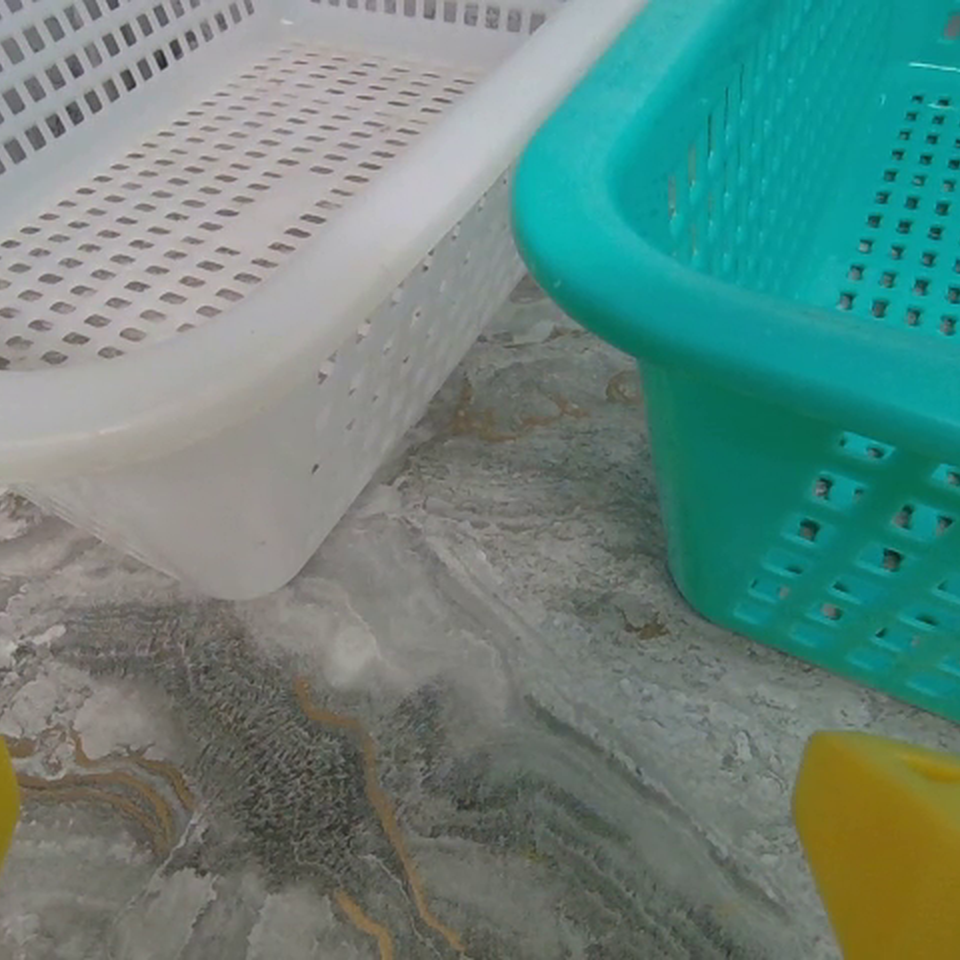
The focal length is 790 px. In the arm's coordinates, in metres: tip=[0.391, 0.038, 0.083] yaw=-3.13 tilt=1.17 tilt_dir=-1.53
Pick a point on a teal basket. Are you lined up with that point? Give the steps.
Teal basket: pixel (769, 201)
Where the gripper would land, going straight down: (425, 912)
Gap right in the picture ~ 0.090 m
Gap up in the picture ~ 0.142 m
Picture right, in the arm's axes = (cos(yaw), sin(yaw)) = (cos(-3.13), sin(-3.13)) = (-1.000, -0.012)
Picture up, in the arm's axes = (-sin(yaw), cos(yaw)) = (0.012, -1.000)
Move = gap right * picture right + gap up * picture up = 0.090 * (-1.000, -0.012) + 0.142 * (0.012, -1.000) = (-0.088, -0.143) m
Goal = tip + move = (0.391, 0.038) + (-0.088, -0.143) = (0.303, -0.105) m
Length of the move = sqrt((-0.088)**2 + (-0.143)**2) = 0.168 m
Lined up (within 0.02 m)? 0.168 >= 0.02, so no
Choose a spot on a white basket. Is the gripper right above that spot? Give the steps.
White basket: pixel (143, 261)
Where the gripper would land, going straight down: (425, 912)
Gap right in the picture ~ -0.093 m
Gap up in the picture ~ 0.201 m
Picture right, in the arm's axes = (cos(yaw), sin(yaw)) = (cos(-3.13), sin(-3.13)) = (-1.000, -0.012)
Picture up, in the arm's axes = (-sin(yaw), cos(yaw)) = (0.012, -1.000)
Move = gap right * picture right + gap up * picture up = -0.093 * (-1.000, -0.012) + 0.201 * (0.012, -1.000) = (0.095, -0.200) m
Goal = tip + move = (0.391, 0.038) + (0.095, -0.200) = (0.486, -0.162) m
Length of the move = sqrt(0.095**2 + (-0.200)**2) = 0.221 m
Lined up (within 0.02 m)? 0.221 >= 0.02, so no
